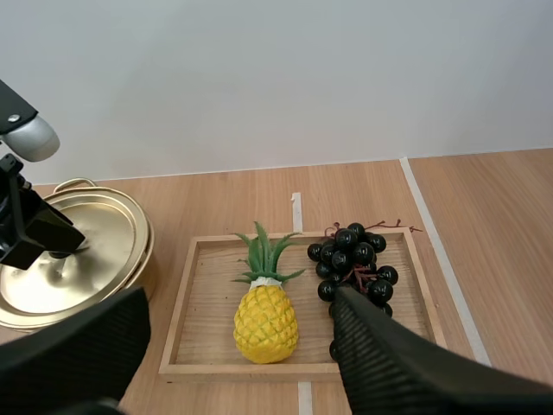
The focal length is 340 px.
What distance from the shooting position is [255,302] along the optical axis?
0.976 feet

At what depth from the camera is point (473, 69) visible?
0.400 m

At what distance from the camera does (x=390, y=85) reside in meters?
0.417

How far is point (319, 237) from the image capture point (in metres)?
0.391

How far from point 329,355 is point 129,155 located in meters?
0.399

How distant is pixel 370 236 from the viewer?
35.5 cm

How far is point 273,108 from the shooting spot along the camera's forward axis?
17.42 inches

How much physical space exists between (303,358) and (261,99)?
31.1 centimetres

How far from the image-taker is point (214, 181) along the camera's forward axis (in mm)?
512

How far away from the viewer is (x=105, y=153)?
49.9 centimetres

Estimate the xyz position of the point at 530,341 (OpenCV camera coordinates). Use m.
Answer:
(0.233, 0.122, 0.310)

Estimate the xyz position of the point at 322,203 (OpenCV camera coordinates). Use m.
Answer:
(0.058, -0.010, 0.458)

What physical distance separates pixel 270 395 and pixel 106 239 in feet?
0.754

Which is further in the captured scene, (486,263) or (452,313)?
(486,263)

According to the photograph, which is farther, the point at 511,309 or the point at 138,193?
the point at 138,193

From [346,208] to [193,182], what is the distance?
234 mm

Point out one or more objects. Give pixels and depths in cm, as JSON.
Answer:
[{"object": "tray", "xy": [192, 302], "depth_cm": 36.6}, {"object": "pineapple", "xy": [264, 322], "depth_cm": 28.2}, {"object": "pot", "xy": [149, 259], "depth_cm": 34.4}]

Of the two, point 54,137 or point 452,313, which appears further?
point 452,313
